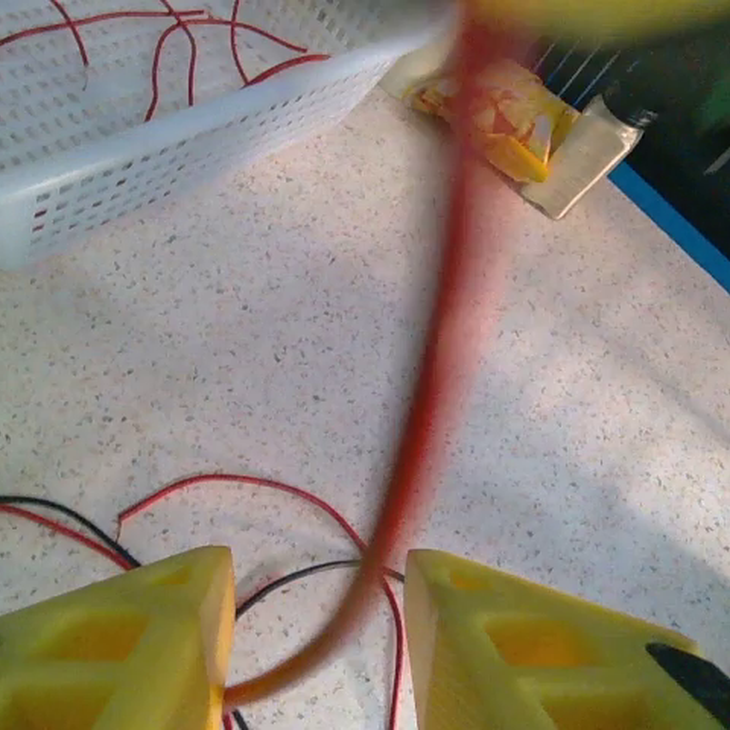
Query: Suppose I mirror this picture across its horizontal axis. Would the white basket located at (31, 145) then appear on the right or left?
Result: Left.
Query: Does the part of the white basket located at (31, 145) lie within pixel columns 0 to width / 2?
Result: Yes.
